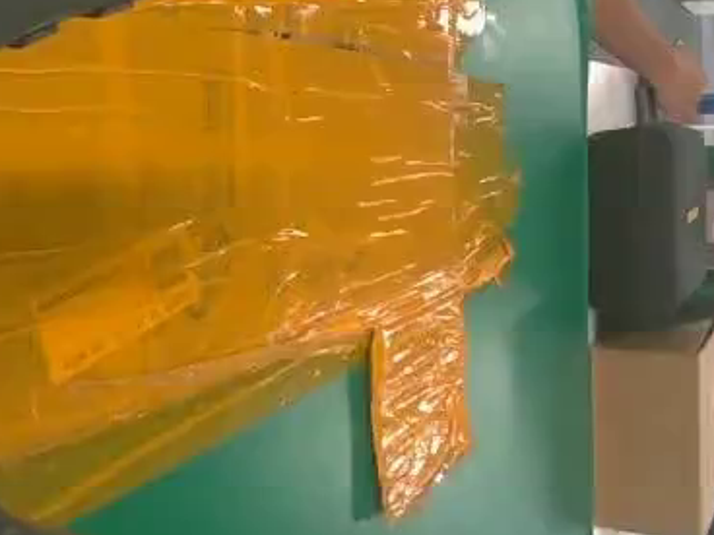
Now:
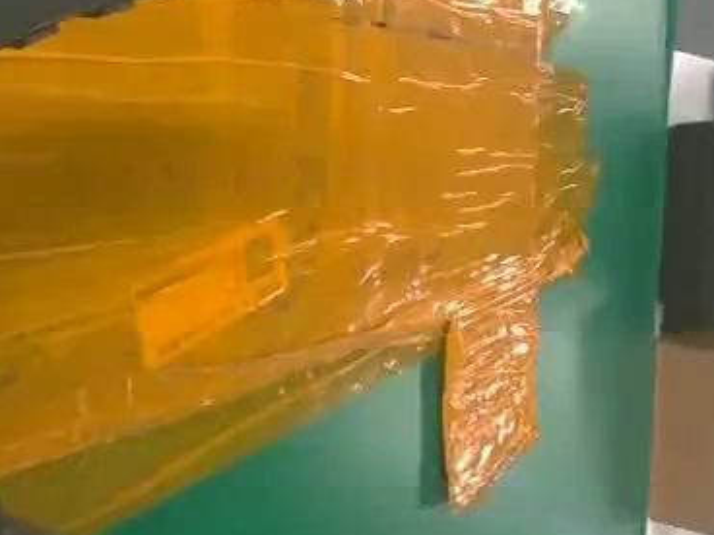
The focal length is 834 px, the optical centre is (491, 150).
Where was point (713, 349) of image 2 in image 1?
[645, 350]
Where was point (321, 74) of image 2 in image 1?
[224, 84]
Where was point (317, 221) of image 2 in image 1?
[228, 230]
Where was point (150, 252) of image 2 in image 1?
[50, 264]
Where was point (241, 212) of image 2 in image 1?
[146, 222]
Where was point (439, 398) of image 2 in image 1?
[367, 408]
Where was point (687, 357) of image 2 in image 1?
[620, 359]
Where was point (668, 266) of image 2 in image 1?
[597, 272]
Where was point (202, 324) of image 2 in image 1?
[110, 337]
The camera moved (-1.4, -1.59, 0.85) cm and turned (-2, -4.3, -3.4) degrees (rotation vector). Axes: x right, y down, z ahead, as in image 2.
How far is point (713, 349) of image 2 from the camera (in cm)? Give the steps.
Same point in image 1: (645, 350)
Lens distortion: small
With the camera's turn undone = (645, 350) rotated by (2, 4.3, 3.4) degrees = (698, 333)
Shift in y = 333 - 349 = -16 px
Pixels from centre = 333 - 150 = 183 px
Depth = (focal length · move down - pixels from centre · move ahead) / shift = (834 · (-1.59) - 183 · 0.85) / (-16) = (-1326.06 - 155.55) / (-16) = -1481.61 / (-16) = 92.6 cm
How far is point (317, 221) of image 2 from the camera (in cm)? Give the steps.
Same point in image 1: (228, 230)
Lens distortion: small
With the camera's turn undone = (228, 230) rotated by (2, 4.3, 3.4) degrees = (293, 186)
Shift in y = 186 - 221 = -35 px
Pixels from centre = 186 - 150 = 36 px
Depth = (focal length · move down - pixels from centre · move ahead) / shift = (834 · (-1.59) - 36 · 0.85) / (-35) = (-1326.06 - 30.6) / (-35) = -1356.66 / (-35) = 38.8 cm
